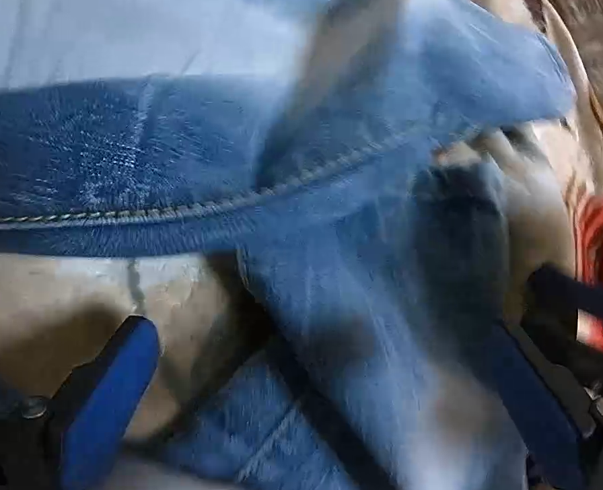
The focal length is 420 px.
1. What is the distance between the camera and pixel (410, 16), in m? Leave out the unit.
0.16
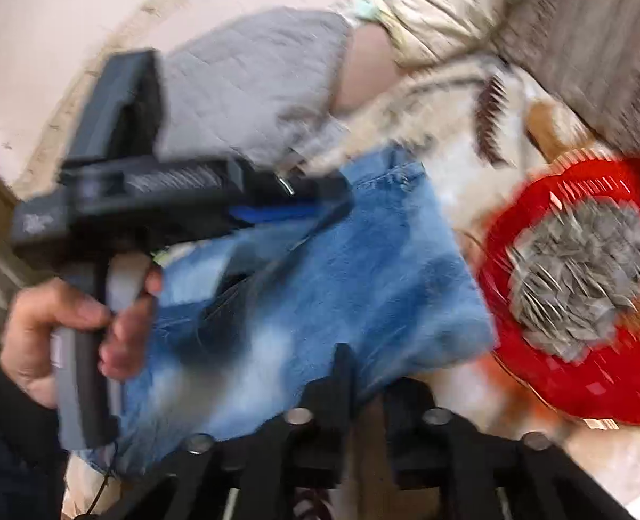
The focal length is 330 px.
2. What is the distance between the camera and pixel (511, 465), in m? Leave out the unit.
0.06
